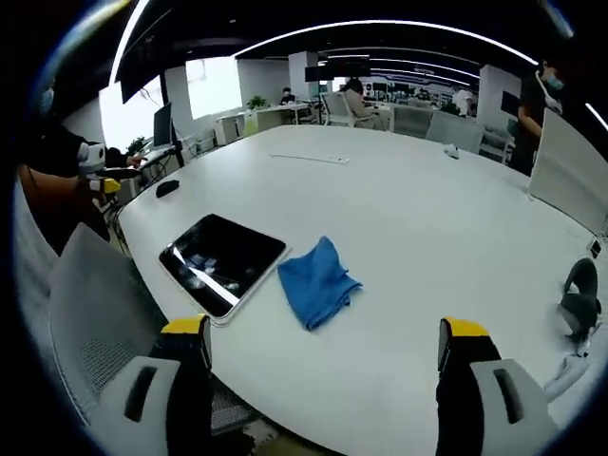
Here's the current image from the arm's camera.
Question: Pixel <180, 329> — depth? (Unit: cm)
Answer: 7.4 cm

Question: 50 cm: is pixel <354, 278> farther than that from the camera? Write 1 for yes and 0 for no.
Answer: 0

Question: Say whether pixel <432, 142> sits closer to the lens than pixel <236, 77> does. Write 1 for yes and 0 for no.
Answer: 1

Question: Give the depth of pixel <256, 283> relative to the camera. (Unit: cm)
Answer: 25.5 cm

